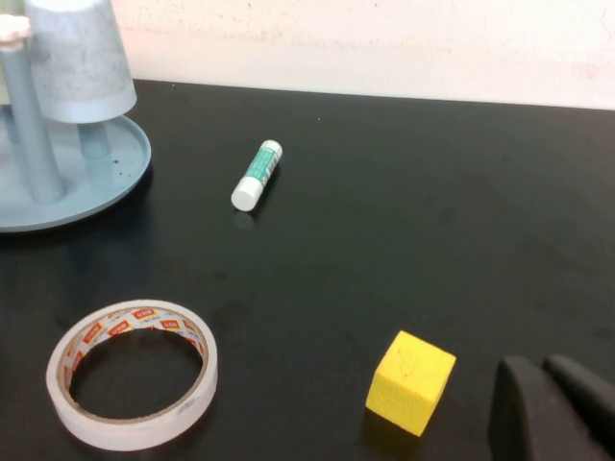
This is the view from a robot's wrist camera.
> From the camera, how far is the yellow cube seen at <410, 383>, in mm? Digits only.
333
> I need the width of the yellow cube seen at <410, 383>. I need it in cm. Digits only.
3.8
